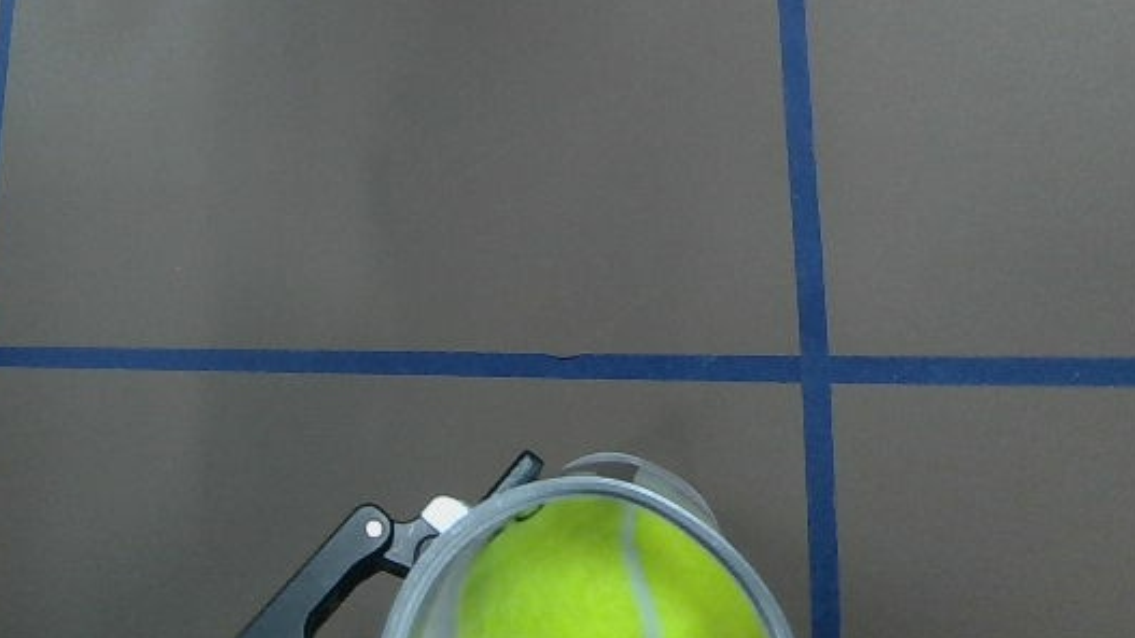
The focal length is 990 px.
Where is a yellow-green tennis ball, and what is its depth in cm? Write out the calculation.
Location: (595, 608)
Edge pixels: (459, 606), (752, 606)
Apparent size = 752 − 459 = 293 px
Physical size ≈ 6.8 cm
Distance = focal length × physical size ÷ apparent size = 990 × 6.8 ÷ 293 = 23.0 cm
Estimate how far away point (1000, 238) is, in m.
0.36
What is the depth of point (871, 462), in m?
0.36
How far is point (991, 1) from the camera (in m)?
0.37
